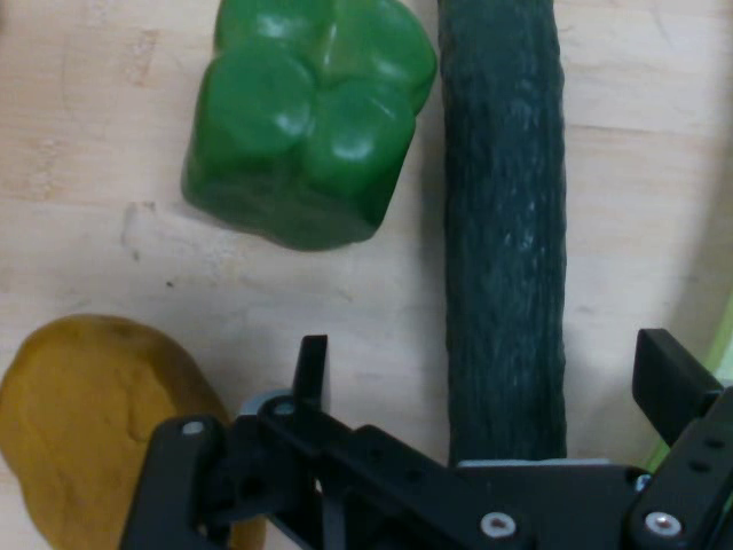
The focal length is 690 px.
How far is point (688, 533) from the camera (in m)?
0.090
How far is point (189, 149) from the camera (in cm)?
19.1
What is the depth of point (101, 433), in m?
0.177
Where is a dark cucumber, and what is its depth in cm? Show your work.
Position in the image: (499, 48)
Edge pixels: (445, 232), (564, 229)
Size in pixels = √((564 - 445)² + (232 - 229)²) = 119 px
Physical size ≈ 3.6 cm
Distance from the camera = focal length · physical size / size in pixels = 690 · 3.6 / 119 = 20.9 cm
